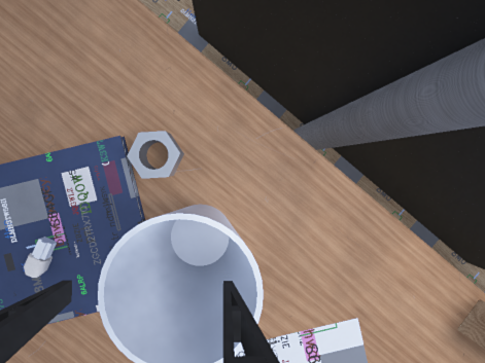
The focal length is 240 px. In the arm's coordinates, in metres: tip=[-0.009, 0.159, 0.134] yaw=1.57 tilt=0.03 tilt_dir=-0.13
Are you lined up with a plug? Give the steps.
Plug: at (39, 257)
Where the gripper would land: (184, 230)
Gap right in the picture ≈ -0.118 m
Gap up in the picture ≈ -0.019 m
Picture right, in the arm's axes = (cos(yaw), sin(yaw)) = (cos(1.57), sin(1.57)) = (0.001, 1.000)
Picture up, in the arm's axes = (-sin(yaw), cos(yaw)) = (-1.000, 0.001)
Move = gap right × picture right + gap up × picture up = -0.118 × (0.001, 1.000) + (-0.019) × (-1.000, 0.001) = (0.019, -0.118) m
Target = tip + move = (-0.009, 0.159) + (0.019, -0.118) = (0.010, 0.041) m
Length of the move = √(0.019² + (-0.118)²) = 0.120 m
Lined up (within 0.02 m)? 0.120 ≥ 0.02, so no
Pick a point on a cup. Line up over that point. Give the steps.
Cup: at (176, 287)
Where the gripper would land: (184, 230)
Gap right in the picture ≈ 0.000 m
Gap up in the picture ≈ -0.034 m
Picture right, in the arm's axes = (cos(yaw), sin(yaw)) = (cos(1.57), sin(1.57)) = (0.001, 1.000)
Picture up, in the arm's axes = (-sin(yaw), cos(yaw)) = (-1.000, 0.001)
Move = gap right × picture right + gap up × picture up = 0.000 × (0.001, 1.000) + (-0.034) × (-1.000, 0.001) = (0.034, 0.000) m
Target = tip + move = (-0.009, 0.159) + (0.034, 0.000) = (0.025, 0.159) m
Length of the move = √(0.034² + 0.000²) = 0.034 m
Lined up before the move (within 0.02 m)? 0.034 ≥ 0.02, so no
